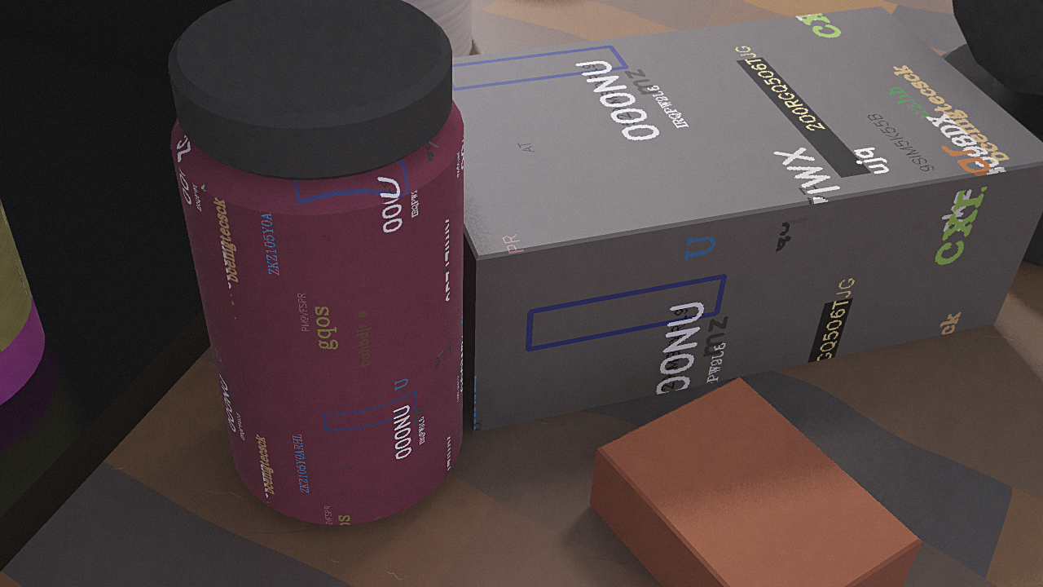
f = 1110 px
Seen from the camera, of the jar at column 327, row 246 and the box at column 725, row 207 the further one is the box.
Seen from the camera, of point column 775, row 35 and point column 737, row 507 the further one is point column 775, row 35.
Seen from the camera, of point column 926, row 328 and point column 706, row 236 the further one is point column 926, row 328.
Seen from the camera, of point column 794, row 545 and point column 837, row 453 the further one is point column 837, row 453.
